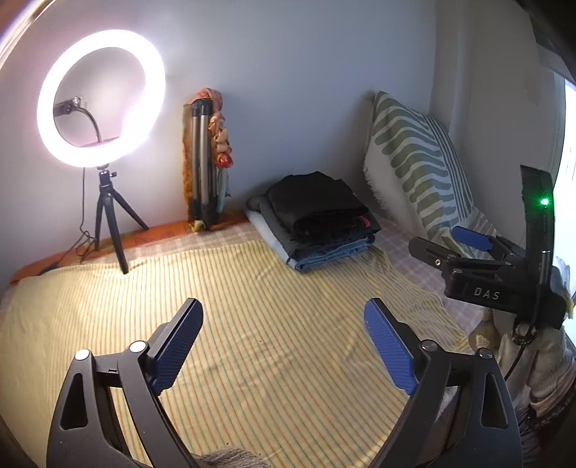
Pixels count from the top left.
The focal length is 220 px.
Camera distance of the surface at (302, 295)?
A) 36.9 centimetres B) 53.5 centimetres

A) 36.9 centimetres

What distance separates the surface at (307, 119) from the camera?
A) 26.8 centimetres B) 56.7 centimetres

B) 56.7 centimetres

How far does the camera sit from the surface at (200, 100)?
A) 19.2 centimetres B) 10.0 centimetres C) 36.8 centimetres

C) 36.8 centimetres

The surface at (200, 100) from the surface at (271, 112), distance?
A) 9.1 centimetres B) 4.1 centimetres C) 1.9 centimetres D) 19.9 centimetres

D) 19.9 centimetres

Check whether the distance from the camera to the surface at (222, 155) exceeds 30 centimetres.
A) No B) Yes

B) Yes

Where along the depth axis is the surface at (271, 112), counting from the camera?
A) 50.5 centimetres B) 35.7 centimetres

A) 50.5 centimetres

